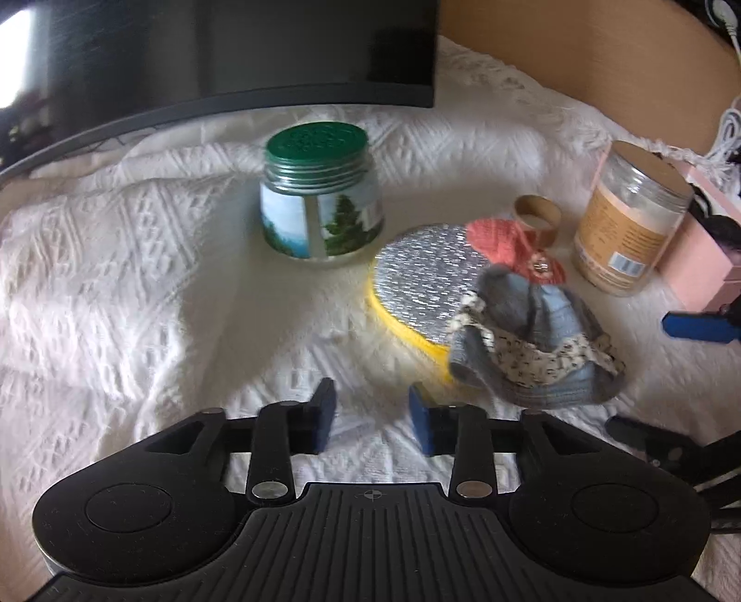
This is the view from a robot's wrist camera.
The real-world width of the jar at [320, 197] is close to 2.9 in.
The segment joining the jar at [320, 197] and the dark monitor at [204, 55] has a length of 7.0 in.
